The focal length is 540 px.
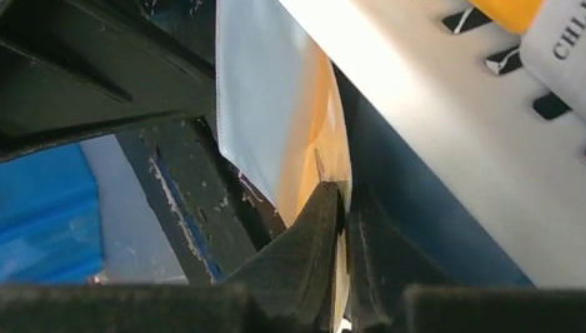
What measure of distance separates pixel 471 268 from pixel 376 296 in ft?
0.22

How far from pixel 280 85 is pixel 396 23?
3.63 inches

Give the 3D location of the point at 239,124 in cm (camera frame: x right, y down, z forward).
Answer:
(-1.9, -1.5, 19.7)

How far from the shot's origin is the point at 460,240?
0.431 ft

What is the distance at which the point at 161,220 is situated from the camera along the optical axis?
385 millimetres

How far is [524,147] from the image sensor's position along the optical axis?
6.6cm

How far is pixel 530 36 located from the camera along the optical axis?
0.07 metres

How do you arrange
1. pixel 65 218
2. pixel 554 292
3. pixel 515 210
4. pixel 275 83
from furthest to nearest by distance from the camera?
pixel 65 218
pixel 275 83
pixel 515 210
pixel 554 292

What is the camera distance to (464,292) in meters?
0.04

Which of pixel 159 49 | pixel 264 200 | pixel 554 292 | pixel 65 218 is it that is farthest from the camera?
pixel 65 218

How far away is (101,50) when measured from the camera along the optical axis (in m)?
0.19

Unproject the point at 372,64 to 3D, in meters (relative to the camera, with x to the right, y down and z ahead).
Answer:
(0.012, -0.015, 0.077)

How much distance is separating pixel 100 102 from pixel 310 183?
0.261ft

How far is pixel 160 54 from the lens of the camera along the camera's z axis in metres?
0.19

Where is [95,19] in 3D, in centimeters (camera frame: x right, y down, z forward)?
(-6.4, -4.8, 18.0)

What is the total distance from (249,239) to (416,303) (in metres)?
0.24

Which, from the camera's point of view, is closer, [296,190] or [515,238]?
[515,238]

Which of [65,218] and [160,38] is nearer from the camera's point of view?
[160,38]

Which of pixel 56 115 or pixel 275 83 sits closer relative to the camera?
pixel 275 83

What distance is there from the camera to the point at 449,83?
0.07 metres

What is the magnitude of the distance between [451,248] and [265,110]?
0.08 metres

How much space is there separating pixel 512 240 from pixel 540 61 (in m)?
0.03

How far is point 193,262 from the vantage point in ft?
1.14
